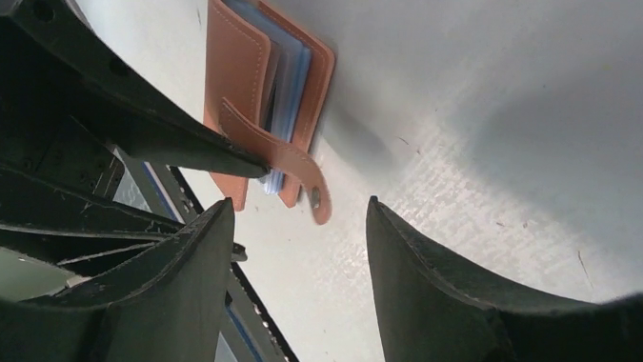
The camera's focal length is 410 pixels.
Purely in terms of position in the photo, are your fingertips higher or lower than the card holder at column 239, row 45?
lower
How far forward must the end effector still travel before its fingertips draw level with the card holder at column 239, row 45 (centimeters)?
7.4
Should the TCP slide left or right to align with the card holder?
left
